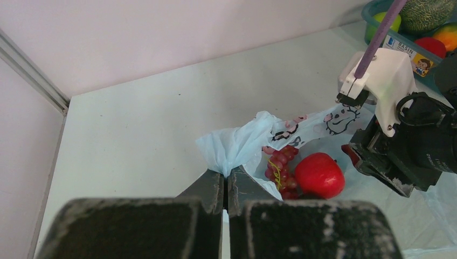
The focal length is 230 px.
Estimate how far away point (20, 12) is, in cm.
48.6
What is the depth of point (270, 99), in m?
0.564
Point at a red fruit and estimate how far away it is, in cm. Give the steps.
Location: (319, 176)
Edges: (302, 189), (337, 165)
Size in the image = sqrt((337 - 302)**2 + (189 - 165)**2) = 42 px
Real size ~ 6.7 cm
Distance from the camera = focal length * real size / size in the image = 230 * 6.7 / 42 = 36.7 cm
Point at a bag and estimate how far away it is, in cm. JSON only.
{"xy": [421, 215], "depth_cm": 37.3}
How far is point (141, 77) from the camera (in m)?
0.673
